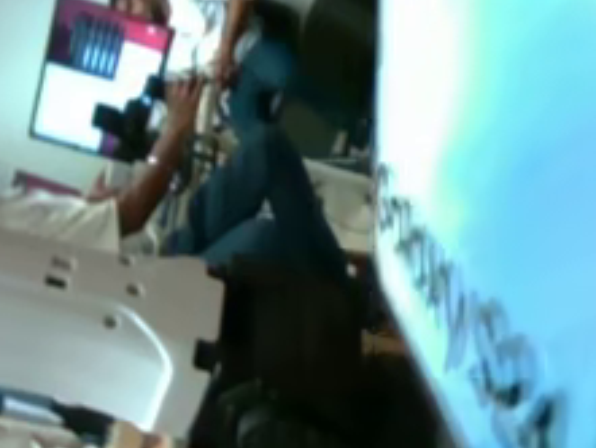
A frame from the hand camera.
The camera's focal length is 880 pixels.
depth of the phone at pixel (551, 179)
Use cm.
5.9 cm
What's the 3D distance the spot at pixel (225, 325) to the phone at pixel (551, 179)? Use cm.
31.8 cm
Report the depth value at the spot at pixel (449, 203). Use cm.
8.5 cm
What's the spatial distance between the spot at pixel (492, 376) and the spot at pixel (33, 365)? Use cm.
32.0 cm
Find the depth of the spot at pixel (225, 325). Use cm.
37.0 cm
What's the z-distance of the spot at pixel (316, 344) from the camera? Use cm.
37.9 cm
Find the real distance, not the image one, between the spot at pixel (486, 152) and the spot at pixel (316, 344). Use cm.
31.1 cm
